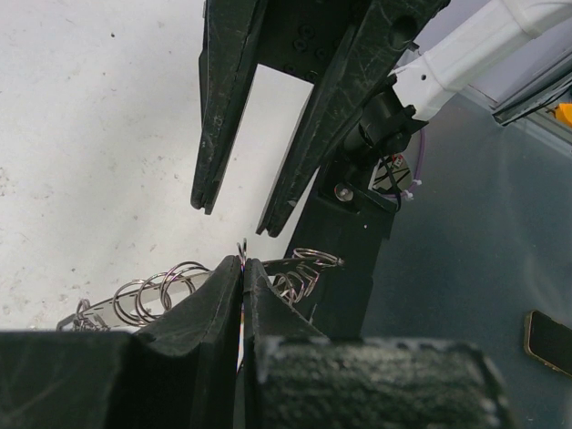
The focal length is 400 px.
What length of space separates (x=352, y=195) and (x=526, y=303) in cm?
33.7

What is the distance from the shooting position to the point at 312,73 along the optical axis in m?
0.173

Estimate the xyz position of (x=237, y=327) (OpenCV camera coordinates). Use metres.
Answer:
(-0.015, 0.034, 0.117)

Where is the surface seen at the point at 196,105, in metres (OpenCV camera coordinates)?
(-0.132, -0.160, 0.571)

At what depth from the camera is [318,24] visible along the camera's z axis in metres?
0.155

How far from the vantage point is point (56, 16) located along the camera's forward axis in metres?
0.545

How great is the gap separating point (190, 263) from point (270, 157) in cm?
20.0

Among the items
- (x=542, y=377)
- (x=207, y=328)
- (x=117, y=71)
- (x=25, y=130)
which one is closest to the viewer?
(x=207, y=328)

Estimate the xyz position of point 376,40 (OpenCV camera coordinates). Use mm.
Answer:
(28, -55, 126)

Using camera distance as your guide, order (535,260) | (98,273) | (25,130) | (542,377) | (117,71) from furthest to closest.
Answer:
(535,260) → (542,377) → (117,71) → (25,130) → (98,273)

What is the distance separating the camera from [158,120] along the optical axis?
1.775 feet

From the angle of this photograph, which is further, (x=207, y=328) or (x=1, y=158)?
(x=1, y=158)

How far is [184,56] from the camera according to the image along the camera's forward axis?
1.955ft

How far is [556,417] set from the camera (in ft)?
1.924

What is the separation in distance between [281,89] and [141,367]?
0.638 meters

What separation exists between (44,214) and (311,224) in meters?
0.342

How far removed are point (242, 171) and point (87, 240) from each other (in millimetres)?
223

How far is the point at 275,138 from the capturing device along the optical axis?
0.598 metres

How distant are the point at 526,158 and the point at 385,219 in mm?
376

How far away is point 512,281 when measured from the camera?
25.82 inches

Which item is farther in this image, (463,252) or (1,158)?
(463,252)

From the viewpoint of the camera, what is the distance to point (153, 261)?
468 mm

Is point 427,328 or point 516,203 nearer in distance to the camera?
point 427,328
